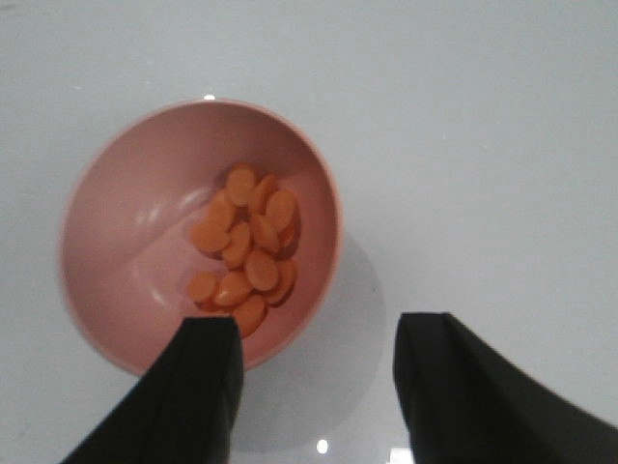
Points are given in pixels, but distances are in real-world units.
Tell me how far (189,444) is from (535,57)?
30.6 cm

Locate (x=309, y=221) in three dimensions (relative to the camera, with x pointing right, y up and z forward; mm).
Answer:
(2, -1, 256)

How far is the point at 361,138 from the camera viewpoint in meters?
0.291

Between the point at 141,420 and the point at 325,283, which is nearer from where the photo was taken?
the point at 141,420

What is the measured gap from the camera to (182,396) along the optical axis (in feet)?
0.273

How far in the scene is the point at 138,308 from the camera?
0.815 ft

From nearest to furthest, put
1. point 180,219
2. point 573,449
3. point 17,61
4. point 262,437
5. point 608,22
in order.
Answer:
point 573,449
point 262,437
point 180,219
point 608,22
point 17,61

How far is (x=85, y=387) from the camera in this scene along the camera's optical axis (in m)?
0.268

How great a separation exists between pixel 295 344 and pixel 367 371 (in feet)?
0.135

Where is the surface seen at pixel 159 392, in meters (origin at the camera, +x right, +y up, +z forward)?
(-0.026, -0.030, 0.085)

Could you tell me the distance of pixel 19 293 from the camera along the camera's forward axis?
0.935 feet

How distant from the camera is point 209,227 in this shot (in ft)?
0.882

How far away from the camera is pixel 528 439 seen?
6.9 cm

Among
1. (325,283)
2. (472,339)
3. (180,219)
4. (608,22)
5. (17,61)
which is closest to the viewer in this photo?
(472,339)

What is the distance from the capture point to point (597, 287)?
0.852 ft

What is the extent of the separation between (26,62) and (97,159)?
14.5cm

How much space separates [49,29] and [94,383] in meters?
0.239

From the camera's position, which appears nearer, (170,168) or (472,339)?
(472,339)

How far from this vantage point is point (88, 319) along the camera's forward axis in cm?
22.0

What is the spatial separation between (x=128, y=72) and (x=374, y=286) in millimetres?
212

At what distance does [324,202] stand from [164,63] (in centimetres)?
15.9

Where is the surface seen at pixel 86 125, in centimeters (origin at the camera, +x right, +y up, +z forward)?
(-14.2, 6.2, 30.9)

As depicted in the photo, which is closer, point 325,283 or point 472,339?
point 472,339
